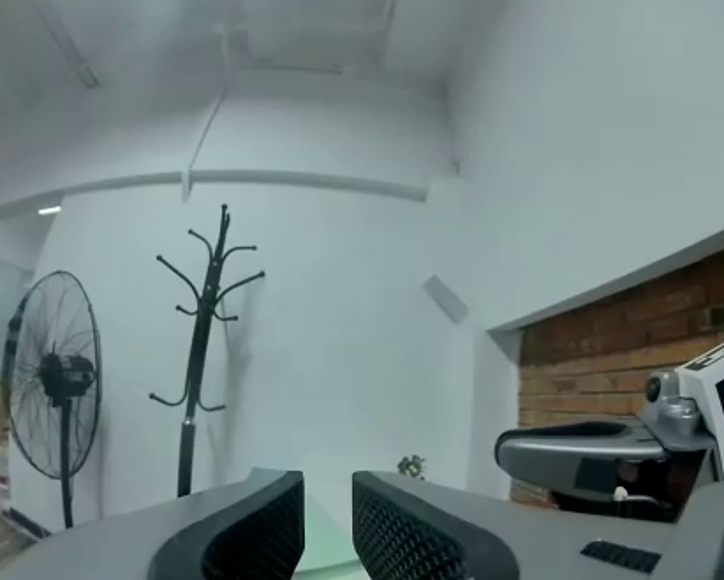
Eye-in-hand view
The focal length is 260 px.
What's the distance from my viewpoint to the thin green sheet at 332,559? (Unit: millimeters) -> 375
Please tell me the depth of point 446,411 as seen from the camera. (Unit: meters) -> 1.07
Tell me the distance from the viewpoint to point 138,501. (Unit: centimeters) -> 68
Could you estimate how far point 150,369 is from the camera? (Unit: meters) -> 0.91
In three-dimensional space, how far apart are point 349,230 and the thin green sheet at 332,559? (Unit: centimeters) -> 125
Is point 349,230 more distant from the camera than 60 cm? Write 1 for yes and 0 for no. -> 1
